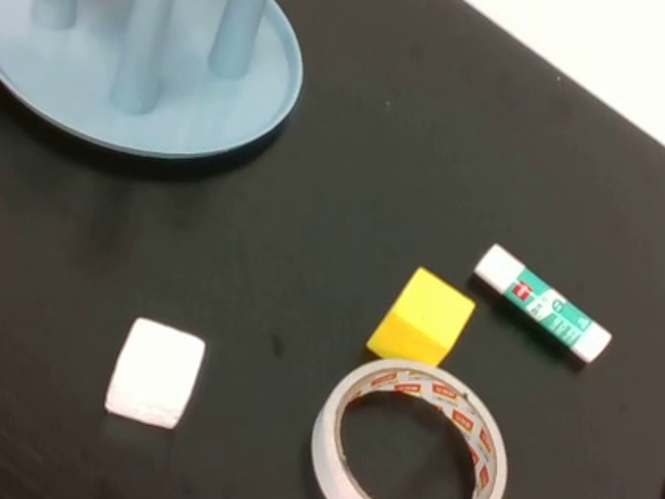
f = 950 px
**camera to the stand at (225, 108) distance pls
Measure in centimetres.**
Roughly 56.4 centimetres.

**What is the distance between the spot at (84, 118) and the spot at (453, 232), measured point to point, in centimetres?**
Roughly 22.1 centimetres.

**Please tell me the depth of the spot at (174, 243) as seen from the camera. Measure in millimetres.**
Roughly 498 millimetres.

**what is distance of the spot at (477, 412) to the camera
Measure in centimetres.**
Roughly 47.4 centimetres.

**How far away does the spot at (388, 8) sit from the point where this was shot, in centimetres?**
Roughly 68.3 centimetres.

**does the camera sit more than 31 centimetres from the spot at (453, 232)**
Yep.

